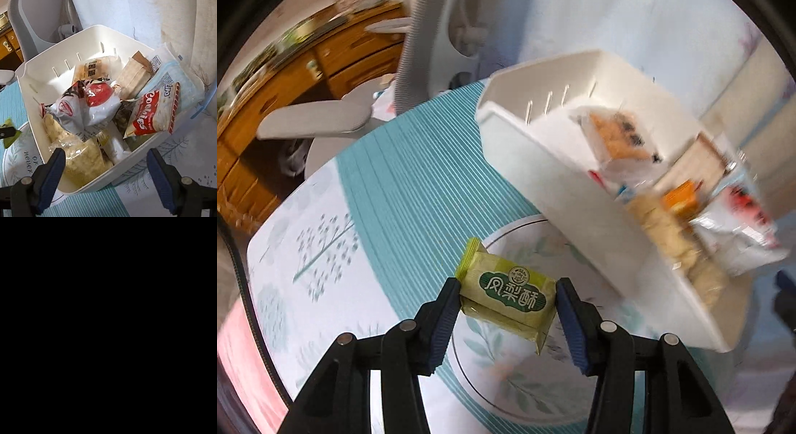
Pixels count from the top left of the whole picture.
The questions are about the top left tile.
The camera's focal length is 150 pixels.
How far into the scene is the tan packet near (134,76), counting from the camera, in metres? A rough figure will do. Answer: 0.23 metres
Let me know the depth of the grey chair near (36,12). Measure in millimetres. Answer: 386 millimetres
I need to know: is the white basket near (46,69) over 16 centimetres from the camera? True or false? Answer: True
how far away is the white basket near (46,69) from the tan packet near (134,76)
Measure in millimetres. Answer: 239 millimetres
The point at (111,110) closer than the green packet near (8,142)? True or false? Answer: True
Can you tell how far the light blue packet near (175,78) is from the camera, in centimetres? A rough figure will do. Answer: 18 centimetres
